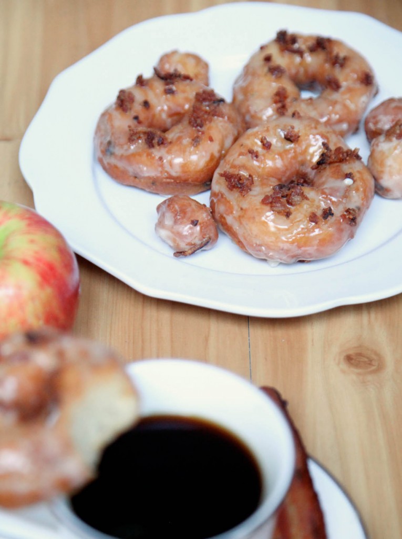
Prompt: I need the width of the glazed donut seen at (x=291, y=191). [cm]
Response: 8.2cm.

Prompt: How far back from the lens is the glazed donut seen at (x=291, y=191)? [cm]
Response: 52.0cm.

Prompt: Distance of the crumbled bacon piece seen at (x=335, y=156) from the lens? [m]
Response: 0.542m.

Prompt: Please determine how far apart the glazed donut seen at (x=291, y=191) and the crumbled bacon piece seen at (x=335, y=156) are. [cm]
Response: 3.9cm.

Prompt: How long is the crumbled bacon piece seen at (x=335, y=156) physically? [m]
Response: 0.025m.

